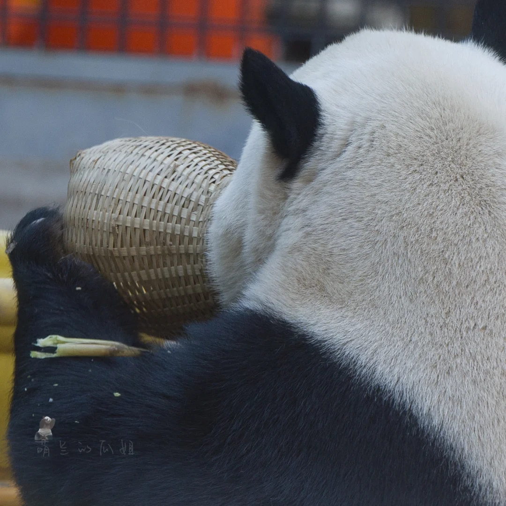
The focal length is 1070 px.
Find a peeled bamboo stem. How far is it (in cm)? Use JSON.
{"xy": [84, 348], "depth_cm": 111.6}
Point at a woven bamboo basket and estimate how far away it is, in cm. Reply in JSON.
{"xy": [149, 223], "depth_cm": 117.6}
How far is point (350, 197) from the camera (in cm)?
102.5
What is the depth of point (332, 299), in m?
1.01
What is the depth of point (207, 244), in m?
1.16
